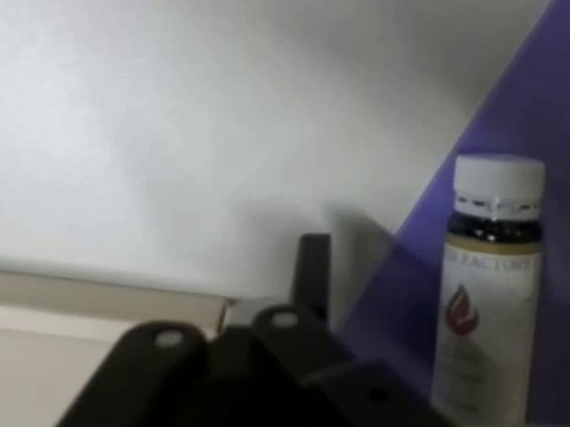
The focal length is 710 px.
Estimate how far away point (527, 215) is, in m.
0.169
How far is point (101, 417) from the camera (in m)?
0.095
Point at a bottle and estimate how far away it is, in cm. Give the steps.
Pixel: (491, 318)
Edges: (440, 288), (537, 297)
Size in pixels = √((537 - 440)² + (297 - 288)²) = 97 px
True size ≈ 2.3 cm
Distance from the camera = focal length · true size / size in pixels = 710 · 2.3 / 97 = 16.8 cm
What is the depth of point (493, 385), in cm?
17.3
